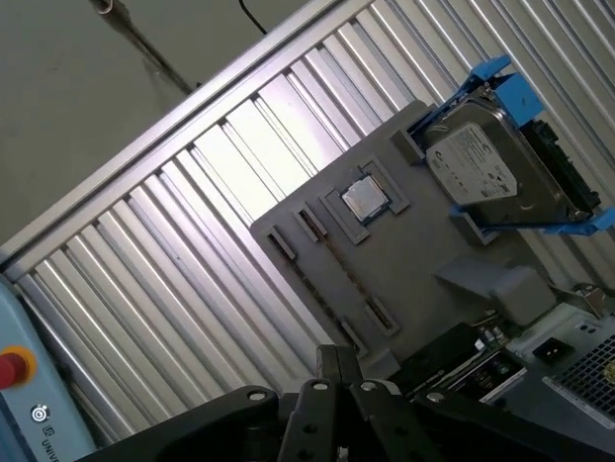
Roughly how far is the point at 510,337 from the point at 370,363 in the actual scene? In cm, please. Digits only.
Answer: 13
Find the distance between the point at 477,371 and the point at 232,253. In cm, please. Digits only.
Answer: 26
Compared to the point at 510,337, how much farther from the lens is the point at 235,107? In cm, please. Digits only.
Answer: 8
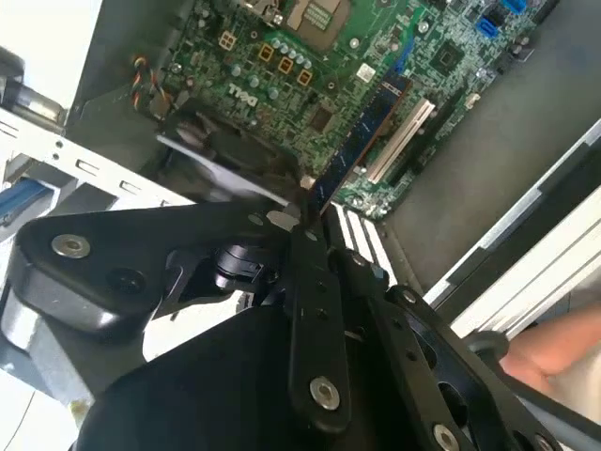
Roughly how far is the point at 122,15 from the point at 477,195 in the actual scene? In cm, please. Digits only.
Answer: 26
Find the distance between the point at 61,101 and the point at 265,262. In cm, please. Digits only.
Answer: 15
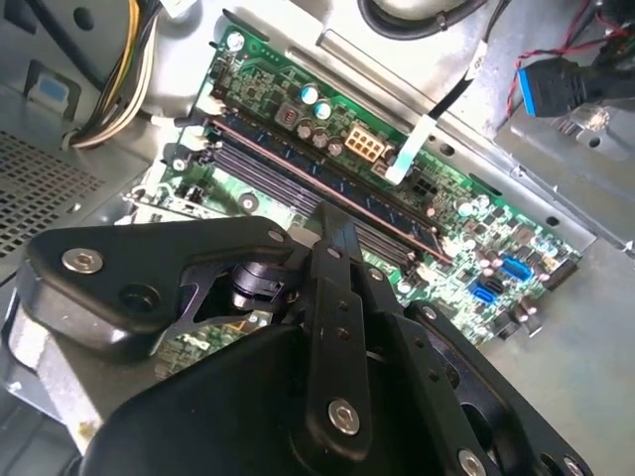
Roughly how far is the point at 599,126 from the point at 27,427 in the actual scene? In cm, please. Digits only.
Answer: 31
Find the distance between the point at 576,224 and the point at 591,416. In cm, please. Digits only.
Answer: 11
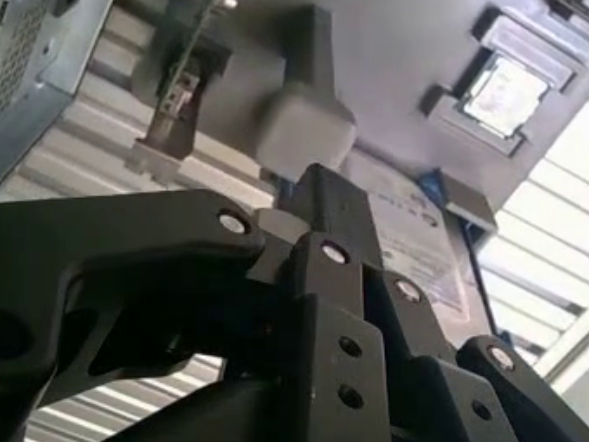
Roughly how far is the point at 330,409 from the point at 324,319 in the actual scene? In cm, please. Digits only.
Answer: 2
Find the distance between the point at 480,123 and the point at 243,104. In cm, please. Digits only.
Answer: 13
